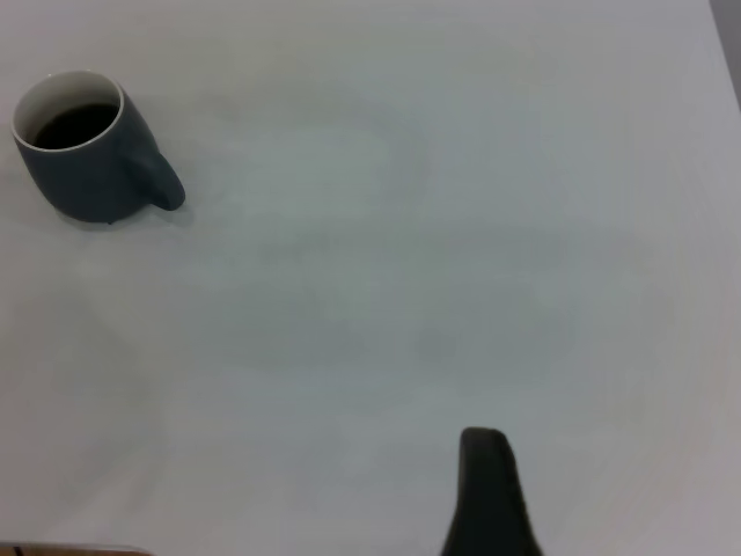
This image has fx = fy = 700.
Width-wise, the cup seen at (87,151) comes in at 9.4 centimetres.
